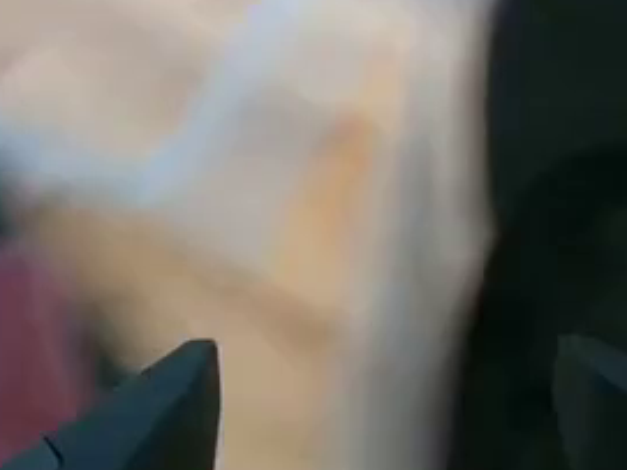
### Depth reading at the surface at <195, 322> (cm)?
39.7 cm

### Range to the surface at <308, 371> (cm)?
37.3 cm

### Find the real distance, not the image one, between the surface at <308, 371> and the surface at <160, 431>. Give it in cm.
30.2 cm

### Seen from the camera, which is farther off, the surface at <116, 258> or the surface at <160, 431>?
the surface at <116, 258>

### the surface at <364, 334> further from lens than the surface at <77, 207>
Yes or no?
no

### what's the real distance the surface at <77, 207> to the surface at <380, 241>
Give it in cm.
18.1 cm

